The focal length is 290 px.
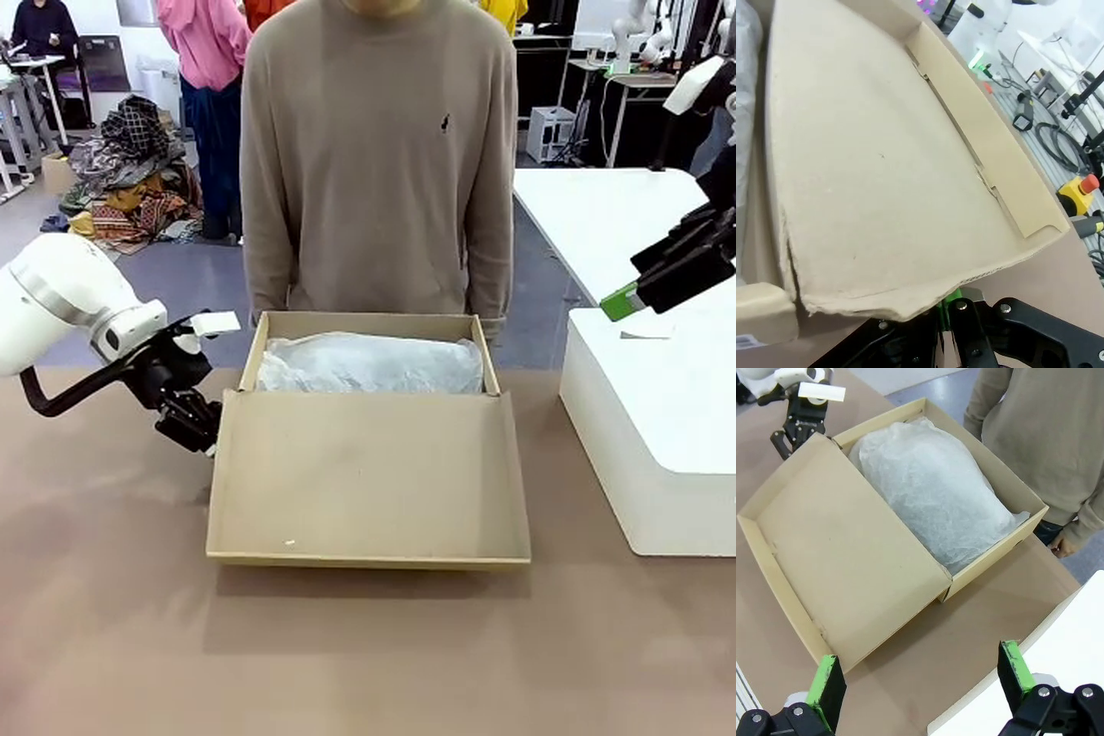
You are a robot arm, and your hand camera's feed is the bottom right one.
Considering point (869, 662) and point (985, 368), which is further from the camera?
point (985, 368)

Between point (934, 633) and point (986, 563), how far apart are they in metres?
0.140

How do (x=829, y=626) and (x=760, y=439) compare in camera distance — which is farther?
(x=760, y=439)

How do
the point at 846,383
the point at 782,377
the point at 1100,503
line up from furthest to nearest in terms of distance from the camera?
the point at 846,383, the point at 1100,503, the point at 782,377

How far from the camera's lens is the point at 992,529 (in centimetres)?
42.7

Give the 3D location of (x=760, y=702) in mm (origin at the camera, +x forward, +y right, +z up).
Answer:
(398, -268, -252)

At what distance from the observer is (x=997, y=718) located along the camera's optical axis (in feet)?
1.156

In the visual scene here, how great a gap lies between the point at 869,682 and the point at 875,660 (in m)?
0.039

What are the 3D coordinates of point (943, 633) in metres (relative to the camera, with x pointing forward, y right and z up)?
(0.468, 0.038, -0.132)

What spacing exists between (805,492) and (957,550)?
0.279m

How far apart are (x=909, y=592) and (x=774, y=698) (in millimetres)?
295

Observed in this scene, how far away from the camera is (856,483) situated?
1.475 feet

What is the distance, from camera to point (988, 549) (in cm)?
42.2

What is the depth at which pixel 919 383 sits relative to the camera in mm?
2238

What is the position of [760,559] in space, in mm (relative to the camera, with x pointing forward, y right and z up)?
(440, -266, -12)

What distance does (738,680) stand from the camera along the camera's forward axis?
52.1 centimetres

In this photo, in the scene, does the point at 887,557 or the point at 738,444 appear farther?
the point at 738,444

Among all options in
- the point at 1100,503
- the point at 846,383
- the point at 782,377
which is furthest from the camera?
the point at 846,383

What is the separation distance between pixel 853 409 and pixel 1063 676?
0.748m

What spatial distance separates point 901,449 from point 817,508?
0.181 metres

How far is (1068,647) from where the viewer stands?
15.29 inches

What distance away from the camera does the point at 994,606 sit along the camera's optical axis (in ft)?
1.606

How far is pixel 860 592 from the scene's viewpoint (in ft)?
1.384
